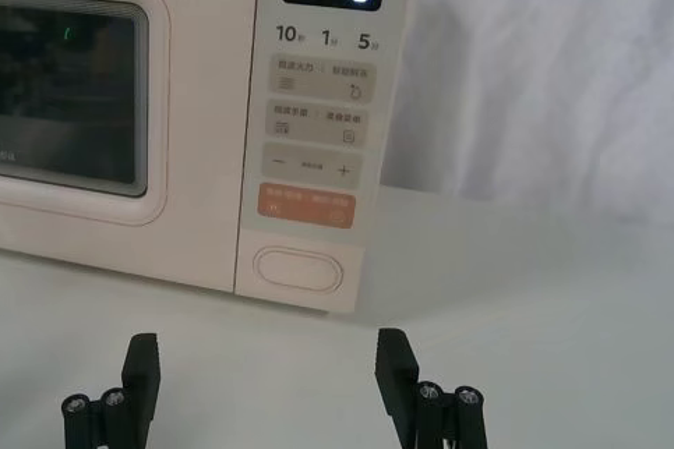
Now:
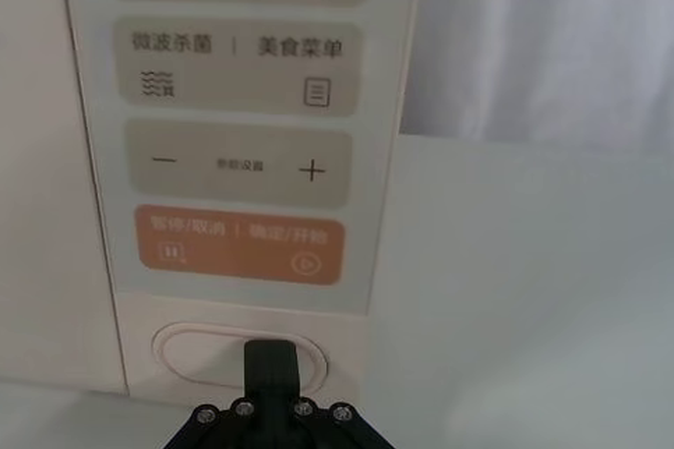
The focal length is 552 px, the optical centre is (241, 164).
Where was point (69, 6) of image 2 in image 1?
[250, 92]
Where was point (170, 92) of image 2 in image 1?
[287, 131]
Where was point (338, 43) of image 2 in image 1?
[359, 117]
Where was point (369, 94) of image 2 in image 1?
[370, 138]
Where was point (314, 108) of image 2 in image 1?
[347, 143]
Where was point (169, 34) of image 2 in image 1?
[290, 107]
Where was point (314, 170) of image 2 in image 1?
[344, 170]
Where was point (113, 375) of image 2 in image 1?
[228, 280]
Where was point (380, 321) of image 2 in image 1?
[372, 283]
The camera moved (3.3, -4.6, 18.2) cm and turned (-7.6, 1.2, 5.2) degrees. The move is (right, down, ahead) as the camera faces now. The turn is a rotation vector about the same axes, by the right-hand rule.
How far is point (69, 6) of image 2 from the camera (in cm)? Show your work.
Match in image 1: (250, 92)
Lens distortion: small
With the camera's turn undone = (250, 92) rotated by (7.6, -1.2, -5.2) degrees = (228, 16)
Parallax in x = 228 - 69 = 159 px
Pixels from centre = 228 - 241 = -13 px
Depth = (focal length × move right - pixels from centre × move ahead) / parallax = (552 × 3.3 - (-13) × 18.2) / 159 = (1821.6 - (-236.6)) / 159 = 2058.2 / 159 = 12.9 cm
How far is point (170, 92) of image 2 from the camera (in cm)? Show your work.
Match in image 1: (287, 131)
Lens distortion: small
With the camera's turn undone = (287, 131) rotated by (7.6, -1.2, -5.2) degrees = (269, 53)
Parallax in x = 269 - 170 = 99 px
Pixels from centre = 269 - 241 = 28 px
Depth = (focal length × move right - pixels from centre × move ahead) / parallax = (552 × 3.3 - 28 × 18.2) / 99 = (1821.6 - 509.6) / 99 = 1312 / 99 = 13.3 cm
